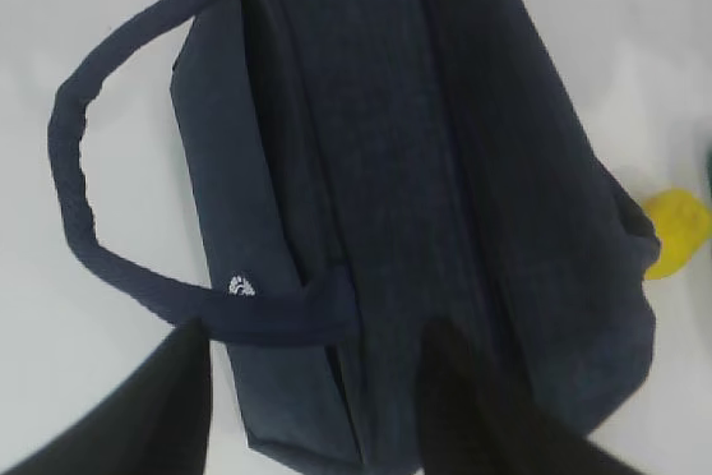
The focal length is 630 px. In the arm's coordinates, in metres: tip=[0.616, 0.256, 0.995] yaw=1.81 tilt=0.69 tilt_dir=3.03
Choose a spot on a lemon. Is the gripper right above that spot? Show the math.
Lemon: at (678, 231)
Spot straight below the gripper: (189, 377)
Error right in the image ≈ 0.297 m
Error up in the image ≈ 0.091 m
Image right, in the arm's axes = (cos(yaw), sin(yaw)) = (cos(1.81), sin(1.81)) = (-0.237, 0.972)
Image up, in the arm's axes = (-sin(yaw), cos(yaw)) = (-0.972, -0.237)
Move = error right * image right + error up * image up = 0.297 * (-0.237, 0.972) + 0.091 * (-0.972, -0.237) = (-0.159, 0.267) m
Goal = tip + move = (0.616, 0.256) + (-0.159, 0.267) = (0.457, 0.523) m
Distance to move = sqrt((-0.159)^2 + 0.267^2) = 0.311 m
Lined up (within 0.02 m)? 0.311 >= 0.02, so no
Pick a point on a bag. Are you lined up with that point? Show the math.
Bag: at (405, 142)
Spot straight below the gripper: (189, 377)
Error right in the image ≈ 0.042 m
Error up in the image ≈ 0.069 m
Image right, in the arm's axes = (cos(yaw), sin(yaw)) = (cos(1.81), sin(1.81)) = (-0.237, 0.972)
Image up, in the arm's axes = (-sin(yaw), cos(yaw)) = (-0.972, -0.237)
Move = error right * image right + error up * image up = 0.042 * (-0.237, 0.972) + 0.069 * (-0.972, -0.237) = (-0.077, 0.024) m
Goal = tip + move = (0.616, 0.256) + (-0.077, 0.024) = (0.539, 0.280) m
Distance to move = sqrt((-0.077)^2 + 0.024^2) = 0.081 m
Lined up (within 0.02 m)? 0.081 >= 0.02, so no
